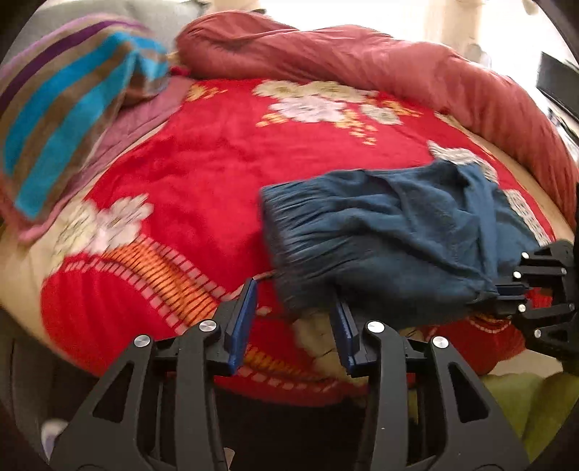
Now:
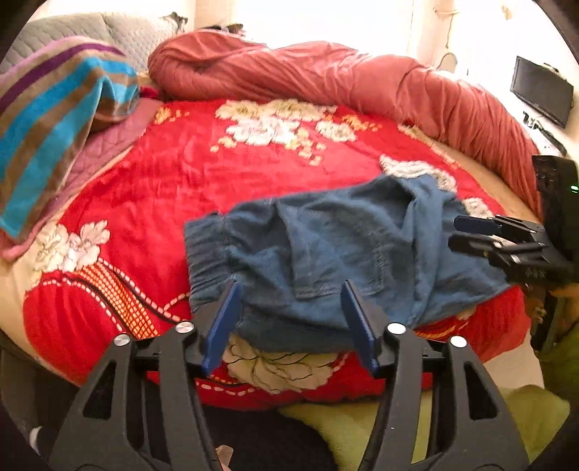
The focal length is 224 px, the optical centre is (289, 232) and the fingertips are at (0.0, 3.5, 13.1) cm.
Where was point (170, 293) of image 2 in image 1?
[234, 273]
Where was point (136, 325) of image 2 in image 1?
[185, 310]
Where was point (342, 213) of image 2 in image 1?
[412, 193]
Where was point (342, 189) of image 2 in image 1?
[404, 170]
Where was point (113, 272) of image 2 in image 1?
[158, 251]
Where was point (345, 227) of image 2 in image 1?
[417, 208]
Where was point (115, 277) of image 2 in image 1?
[159, 257]
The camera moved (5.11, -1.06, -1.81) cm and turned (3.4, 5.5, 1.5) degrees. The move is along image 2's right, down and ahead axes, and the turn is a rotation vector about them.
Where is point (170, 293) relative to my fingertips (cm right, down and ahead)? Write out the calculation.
In image 1: (234, 273)
Lens distortion: too large to triangulate
Depth by eye ≈ 17.0 cm
Right of the camera ≈ -10.4 cm
Down from the camera ≈ 5.3 cm
Offset = (right, down, depth) − fingertips = (-10.4, 5.3, 17.0) − (0.0, 3.5, 13.1) = (-10.4, 1.8, 3.9) cm
Between the fingers? no
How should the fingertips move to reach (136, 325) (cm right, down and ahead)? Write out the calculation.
In image 1: (185, 310)
Lens distortion: too large to triangulate
Depth by eye ≈ 14.2 cm
Right of the camera ≈ -12.6 cm
Down from the camera ≈ 7.7 cm
Offset = (right, down, depth) − fingertips = (-12.6, 7.7, 14.2) − (0.0, 3.5, 13.1) = (-12.6, 4.2, 1.1) cm
Between the fingers? no
